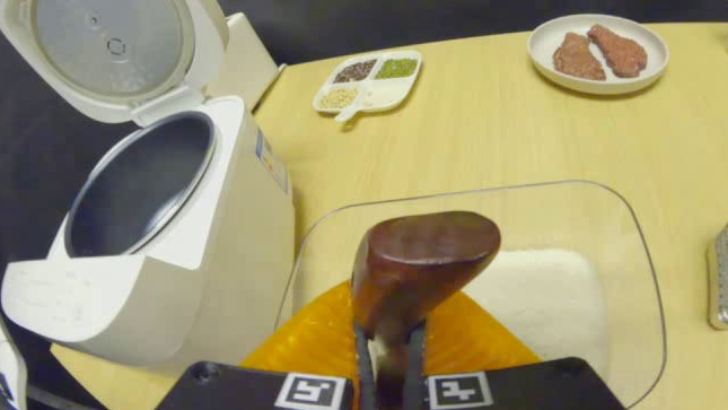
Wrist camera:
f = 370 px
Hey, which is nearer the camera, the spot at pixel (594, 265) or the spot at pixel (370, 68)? The spot at pixel (594, 265).
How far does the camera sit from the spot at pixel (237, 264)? 9.8 inches.
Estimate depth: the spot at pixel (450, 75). 19.6 inches.
